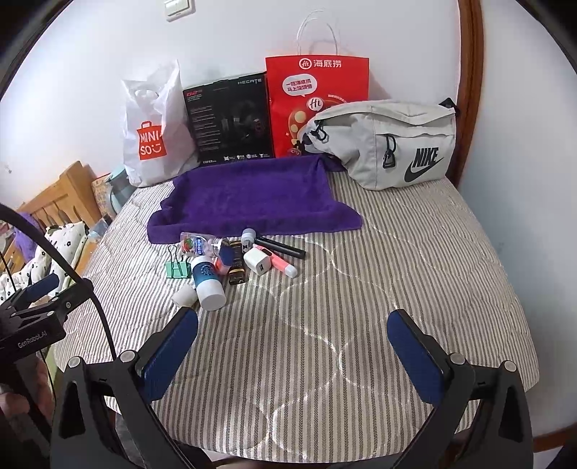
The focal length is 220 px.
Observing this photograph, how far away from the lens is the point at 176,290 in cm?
30.4

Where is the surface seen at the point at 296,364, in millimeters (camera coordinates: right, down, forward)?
(4, 134, 226)

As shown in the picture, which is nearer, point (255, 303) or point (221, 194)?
point (255, 303)

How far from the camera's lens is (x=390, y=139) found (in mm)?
352

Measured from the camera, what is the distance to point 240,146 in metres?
0.522

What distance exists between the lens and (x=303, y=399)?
0.650 feet

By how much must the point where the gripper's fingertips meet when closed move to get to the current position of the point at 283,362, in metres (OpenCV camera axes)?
(-0.011, 0.095, 0.100)

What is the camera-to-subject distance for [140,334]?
0.253 m

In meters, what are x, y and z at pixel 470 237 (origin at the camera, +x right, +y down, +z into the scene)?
(0.347, -0.018, 0.332)

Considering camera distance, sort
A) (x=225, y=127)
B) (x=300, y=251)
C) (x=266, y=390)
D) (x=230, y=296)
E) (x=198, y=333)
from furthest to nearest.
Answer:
(x=225, y=127), (x=300, y=251), (x=230, y=296), (x=198, y=333), (x=266, y=390)

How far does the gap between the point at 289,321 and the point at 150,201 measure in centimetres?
47.8

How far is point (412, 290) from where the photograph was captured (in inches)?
10.86

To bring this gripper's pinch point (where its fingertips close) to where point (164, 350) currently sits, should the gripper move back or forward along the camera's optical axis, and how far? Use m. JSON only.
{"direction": "back", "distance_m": 0.058}

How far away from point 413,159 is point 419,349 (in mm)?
423

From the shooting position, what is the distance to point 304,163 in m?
0.475

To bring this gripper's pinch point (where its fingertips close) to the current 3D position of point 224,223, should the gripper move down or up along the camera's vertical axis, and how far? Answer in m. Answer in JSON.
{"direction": "up", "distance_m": 0.073}

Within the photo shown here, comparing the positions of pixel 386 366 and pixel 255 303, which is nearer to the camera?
pixel 386 366

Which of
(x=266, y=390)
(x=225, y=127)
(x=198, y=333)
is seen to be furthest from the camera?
(x=225, y=127)

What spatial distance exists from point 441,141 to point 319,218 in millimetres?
358

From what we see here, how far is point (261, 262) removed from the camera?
0.304m

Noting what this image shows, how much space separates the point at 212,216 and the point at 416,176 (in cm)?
43.0

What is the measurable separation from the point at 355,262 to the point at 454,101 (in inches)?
24.59

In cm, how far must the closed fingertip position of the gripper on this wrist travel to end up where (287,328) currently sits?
14.2

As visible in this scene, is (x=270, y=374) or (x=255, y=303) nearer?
(x=270, y=374)

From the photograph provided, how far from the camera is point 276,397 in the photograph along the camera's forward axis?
20.2 centimetres

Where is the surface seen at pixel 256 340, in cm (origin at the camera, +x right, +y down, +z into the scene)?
(-4.3, 11.3, 24.8)

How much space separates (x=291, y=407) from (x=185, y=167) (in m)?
0.600
